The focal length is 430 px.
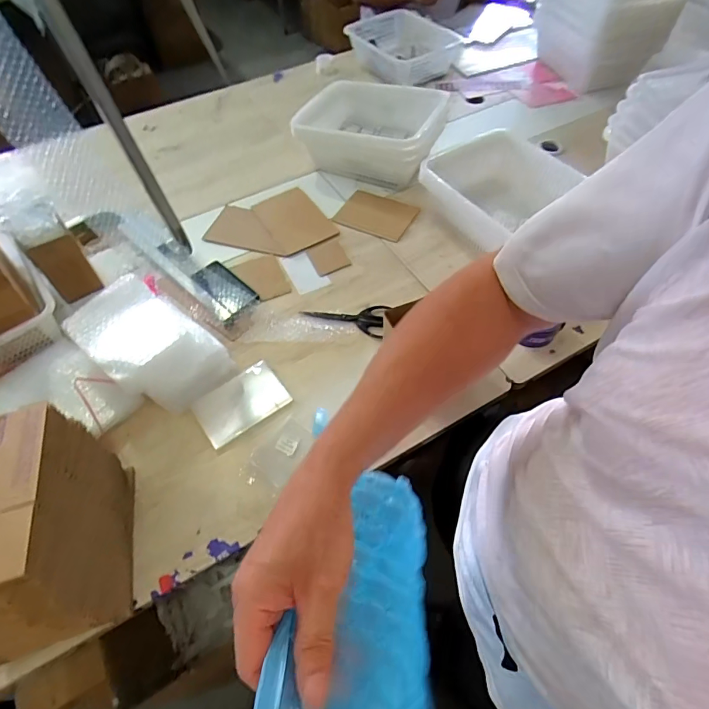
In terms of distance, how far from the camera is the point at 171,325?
750 mm

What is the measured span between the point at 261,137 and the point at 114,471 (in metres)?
1.223

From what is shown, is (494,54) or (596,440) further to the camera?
(494,54)

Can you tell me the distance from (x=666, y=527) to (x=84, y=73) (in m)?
0.911

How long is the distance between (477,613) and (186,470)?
0.495 meters

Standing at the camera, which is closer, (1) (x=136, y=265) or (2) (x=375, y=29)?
(1) (x=136, y=265)

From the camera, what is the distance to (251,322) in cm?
90.7

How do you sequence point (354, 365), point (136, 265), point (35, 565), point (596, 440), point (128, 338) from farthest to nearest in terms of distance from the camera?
point (136, 265)
point (354, 365)
point (128, 338)
point (35, 565)
point (596, 440)

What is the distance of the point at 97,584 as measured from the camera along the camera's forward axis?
22.15 inches

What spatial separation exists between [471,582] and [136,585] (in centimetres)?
48.8

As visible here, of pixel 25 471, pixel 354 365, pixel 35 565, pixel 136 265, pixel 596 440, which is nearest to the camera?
pixel 596 440

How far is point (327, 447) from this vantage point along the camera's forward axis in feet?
1.006

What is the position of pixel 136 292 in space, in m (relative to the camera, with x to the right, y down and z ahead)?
(-0.408, -0.116, 0.809)

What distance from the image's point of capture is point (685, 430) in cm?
20.8

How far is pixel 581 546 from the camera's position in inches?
11.42

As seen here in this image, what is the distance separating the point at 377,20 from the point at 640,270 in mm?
1877

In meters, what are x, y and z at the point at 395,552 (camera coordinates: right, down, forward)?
(0.040, 0.194, 0.424)

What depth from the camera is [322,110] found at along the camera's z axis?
120.8 cm

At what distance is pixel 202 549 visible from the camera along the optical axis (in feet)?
2.189

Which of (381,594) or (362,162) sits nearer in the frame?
(381,594)

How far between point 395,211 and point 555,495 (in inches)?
37.98

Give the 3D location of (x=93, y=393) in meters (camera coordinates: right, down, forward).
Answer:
(-0.469, 0.071, 0.776)

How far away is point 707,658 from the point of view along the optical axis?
20.2 cm
